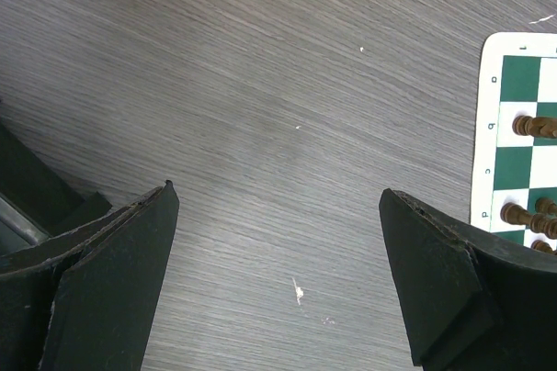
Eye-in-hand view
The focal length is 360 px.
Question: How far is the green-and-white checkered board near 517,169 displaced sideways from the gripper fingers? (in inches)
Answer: 8in right

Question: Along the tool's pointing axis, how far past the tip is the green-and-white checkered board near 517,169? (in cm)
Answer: 10cm

